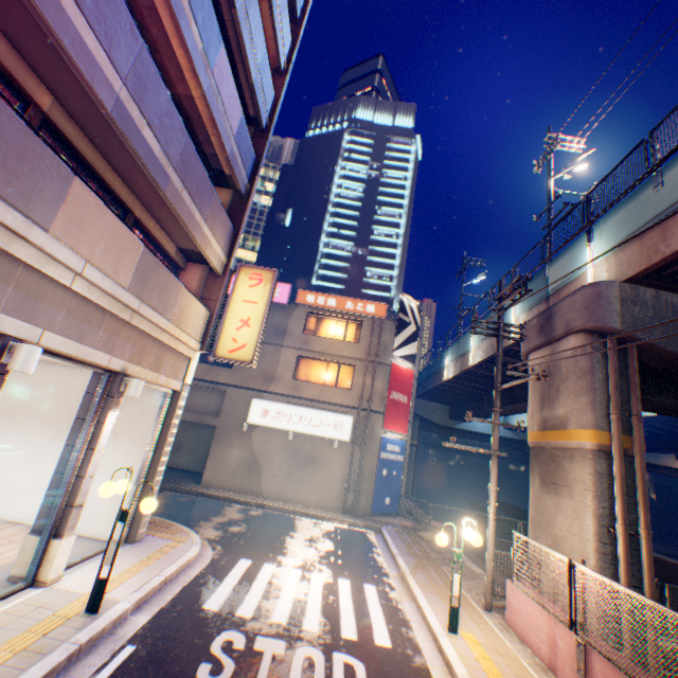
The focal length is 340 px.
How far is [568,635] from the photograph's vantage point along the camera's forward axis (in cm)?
650

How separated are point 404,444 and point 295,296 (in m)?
35.5

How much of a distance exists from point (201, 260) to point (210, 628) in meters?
9.96

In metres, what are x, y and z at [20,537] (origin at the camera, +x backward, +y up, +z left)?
(-8.41, -4.93, 7.90)

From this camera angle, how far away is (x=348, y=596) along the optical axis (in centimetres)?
898

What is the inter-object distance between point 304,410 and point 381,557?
30.0ft

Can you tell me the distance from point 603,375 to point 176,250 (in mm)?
13246

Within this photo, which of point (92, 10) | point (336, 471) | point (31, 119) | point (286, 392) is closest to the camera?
point (92, 10)

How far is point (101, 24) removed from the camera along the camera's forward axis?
5391 mm

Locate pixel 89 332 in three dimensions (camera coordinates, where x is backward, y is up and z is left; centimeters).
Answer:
(-651, 13, 479)

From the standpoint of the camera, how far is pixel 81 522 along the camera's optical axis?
938 centimetres

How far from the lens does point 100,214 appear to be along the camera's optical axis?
19.7 ft

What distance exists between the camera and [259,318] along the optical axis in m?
11.2

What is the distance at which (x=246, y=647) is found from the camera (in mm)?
6164

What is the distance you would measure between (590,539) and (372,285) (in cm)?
4706

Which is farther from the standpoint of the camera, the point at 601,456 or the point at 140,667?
the point at 601,456

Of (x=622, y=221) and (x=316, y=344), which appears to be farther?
(x=316, y=344)

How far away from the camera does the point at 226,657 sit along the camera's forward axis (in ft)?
19.1

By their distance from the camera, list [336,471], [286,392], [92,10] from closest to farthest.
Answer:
[92,10]
[336,471]
[286,392]

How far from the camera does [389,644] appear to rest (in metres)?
7.12

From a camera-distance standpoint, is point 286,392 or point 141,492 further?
point 286,392

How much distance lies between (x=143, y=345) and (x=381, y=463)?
15.7 meters

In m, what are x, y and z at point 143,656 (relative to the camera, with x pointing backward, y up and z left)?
(-5.48, -5.13, 3.16)
